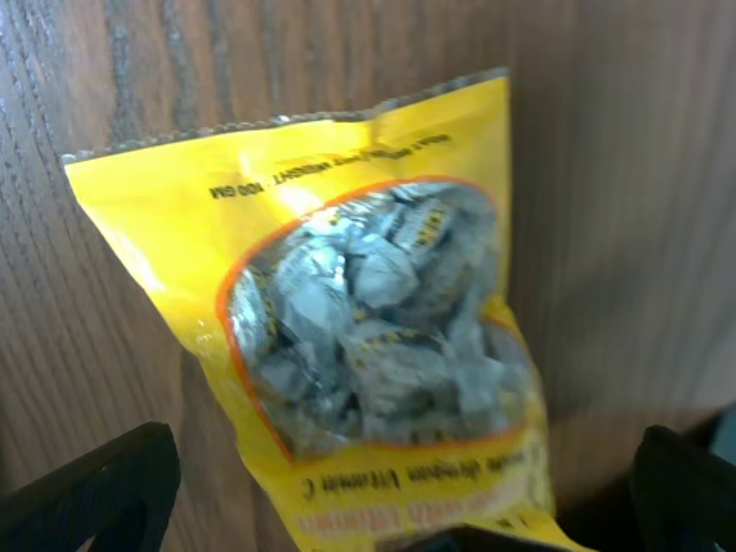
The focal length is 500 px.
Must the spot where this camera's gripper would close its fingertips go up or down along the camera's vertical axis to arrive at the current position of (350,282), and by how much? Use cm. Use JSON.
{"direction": "up", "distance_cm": 3.2}

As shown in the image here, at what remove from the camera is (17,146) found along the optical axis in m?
0.118

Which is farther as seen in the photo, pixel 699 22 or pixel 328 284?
pixel 699 22

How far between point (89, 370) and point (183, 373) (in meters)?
0.024

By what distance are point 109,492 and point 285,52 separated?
0.344ft

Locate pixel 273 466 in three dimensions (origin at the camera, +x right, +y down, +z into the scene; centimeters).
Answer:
(-2.5, 5.2, 13.6)

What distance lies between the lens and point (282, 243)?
0.394 feet

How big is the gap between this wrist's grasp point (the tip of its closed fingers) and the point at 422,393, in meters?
0.043

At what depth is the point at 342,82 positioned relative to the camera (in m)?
0.135

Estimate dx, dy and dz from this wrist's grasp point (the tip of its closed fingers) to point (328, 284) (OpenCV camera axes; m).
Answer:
(-0.015, -0.032, 0.029)

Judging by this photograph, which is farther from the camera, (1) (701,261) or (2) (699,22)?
(1) (701,261)

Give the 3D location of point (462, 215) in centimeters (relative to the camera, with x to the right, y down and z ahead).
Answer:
(2.5, -1.6, 13.1)

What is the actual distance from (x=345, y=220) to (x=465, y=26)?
0.226 ft

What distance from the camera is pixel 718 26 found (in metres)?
0.168

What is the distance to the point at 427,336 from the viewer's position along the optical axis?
135 mm

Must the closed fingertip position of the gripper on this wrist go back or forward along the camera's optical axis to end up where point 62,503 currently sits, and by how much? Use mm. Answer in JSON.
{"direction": "back", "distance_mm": 27}

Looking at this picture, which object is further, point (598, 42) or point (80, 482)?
point (598, 42)

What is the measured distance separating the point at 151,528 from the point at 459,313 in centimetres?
8.6

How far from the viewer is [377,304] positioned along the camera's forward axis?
0.423 ft

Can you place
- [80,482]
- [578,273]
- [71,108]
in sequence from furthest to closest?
[578,273] > [71,108] > [80,482]

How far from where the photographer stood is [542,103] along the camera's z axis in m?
0.156

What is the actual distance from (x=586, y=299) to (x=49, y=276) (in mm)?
177

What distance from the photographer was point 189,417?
154 mm

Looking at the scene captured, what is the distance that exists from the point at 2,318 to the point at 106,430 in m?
0.042

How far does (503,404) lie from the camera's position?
14.6 centimetres

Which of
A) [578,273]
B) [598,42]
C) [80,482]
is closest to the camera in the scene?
[80,482]

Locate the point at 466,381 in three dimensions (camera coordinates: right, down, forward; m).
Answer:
(0.028, 0.030, 0.141)
